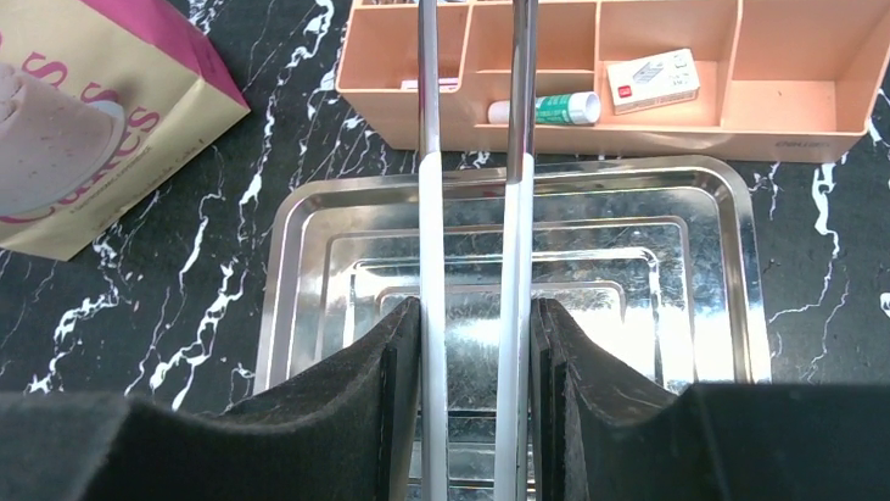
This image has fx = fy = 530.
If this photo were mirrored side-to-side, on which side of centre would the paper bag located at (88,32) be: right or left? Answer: right
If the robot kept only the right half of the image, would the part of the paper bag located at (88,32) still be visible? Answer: no
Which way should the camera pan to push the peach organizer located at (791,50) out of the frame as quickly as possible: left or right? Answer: left
